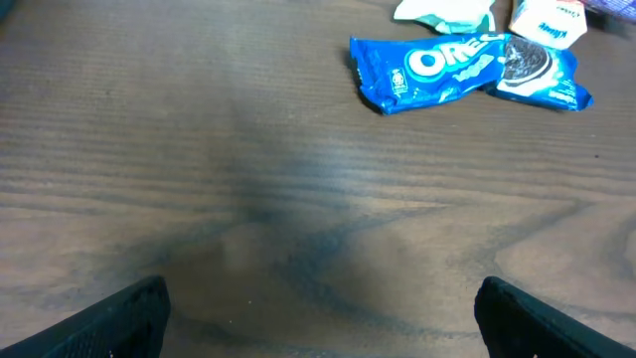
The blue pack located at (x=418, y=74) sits 22 cm from the camera.
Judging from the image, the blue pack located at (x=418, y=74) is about 10 cm long.
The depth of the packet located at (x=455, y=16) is 25 cm.
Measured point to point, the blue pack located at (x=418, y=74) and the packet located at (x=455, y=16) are 8 cm apart.
